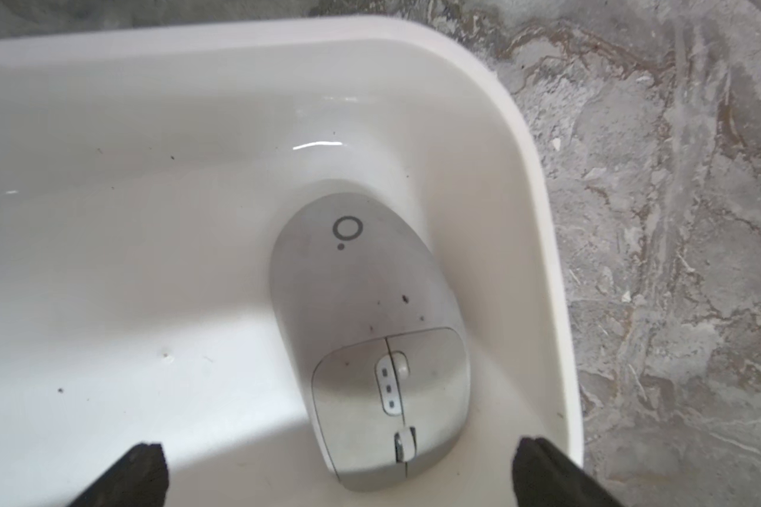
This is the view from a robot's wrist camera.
the grey mouse at pixel (x=372, y=334) lateral position vs fingertips:
right 10mm
the box at pixel (x=537, y=187) lateral offset relative to the gripper:
right 55mm
the grey mouse at pixel (x=372, y=334) forward separation from the gripper tips along the approach axis:
38mm
the box at pixel (x=537, y=187) up/down offset (gripper frame):
up 48mm
fingertips to the box at pixel (x=537, y=187) along approach axis:
40mm
